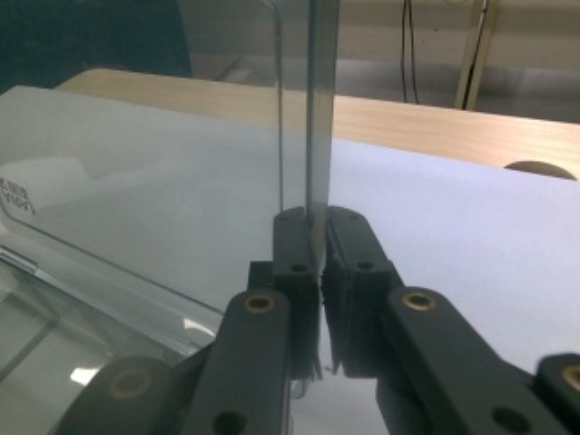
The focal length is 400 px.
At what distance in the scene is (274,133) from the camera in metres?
0.103

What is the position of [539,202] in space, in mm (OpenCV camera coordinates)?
(149, -9, 237)

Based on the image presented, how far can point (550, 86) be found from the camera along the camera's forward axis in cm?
154.2

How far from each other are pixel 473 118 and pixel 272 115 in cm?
30.2

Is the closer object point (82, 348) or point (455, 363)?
point (455, 363)

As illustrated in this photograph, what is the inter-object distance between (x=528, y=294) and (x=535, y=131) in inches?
7.42

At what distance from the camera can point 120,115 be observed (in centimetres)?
14.8

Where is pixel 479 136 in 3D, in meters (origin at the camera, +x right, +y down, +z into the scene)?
(0.156, -0.067, 0.327)

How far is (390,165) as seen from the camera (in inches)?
10.91

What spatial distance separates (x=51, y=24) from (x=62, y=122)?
0.040 metres

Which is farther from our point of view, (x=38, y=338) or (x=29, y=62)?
(x=38, y=338)

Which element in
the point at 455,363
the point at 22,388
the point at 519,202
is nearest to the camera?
the point at 455,363

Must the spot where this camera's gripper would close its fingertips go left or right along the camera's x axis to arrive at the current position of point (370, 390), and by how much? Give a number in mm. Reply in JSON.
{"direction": "right", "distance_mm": 28}

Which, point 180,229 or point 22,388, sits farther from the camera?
point 22,388

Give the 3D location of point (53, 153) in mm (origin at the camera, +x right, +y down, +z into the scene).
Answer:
(-110, -30, 180)

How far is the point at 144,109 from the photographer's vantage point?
0.451 feet

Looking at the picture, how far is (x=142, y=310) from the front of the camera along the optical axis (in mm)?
180

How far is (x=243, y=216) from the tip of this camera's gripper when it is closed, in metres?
0.032

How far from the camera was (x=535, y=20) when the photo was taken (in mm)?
1165

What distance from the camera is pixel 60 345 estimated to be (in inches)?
7.81

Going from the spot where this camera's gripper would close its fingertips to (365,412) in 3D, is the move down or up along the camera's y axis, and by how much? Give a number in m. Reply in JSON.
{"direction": "down", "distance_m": 0.074}

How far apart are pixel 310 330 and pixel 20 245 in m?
0.206

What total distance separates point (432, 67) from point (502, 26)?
0.782ft

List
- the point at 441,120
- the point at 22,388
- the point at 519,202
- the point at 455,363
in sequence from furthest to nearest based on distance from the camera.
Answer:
the point at 441,120 > the point at 519,202 > the point at 22,388 > the point at 455,363

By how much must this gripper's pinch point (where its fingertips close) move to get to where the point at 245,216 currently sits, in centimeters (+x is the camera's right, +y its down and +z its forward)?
(-2.2, -0.7, 2.2)

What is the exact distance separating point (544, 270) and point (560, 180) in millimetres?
80

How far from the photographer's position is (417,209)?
243mm
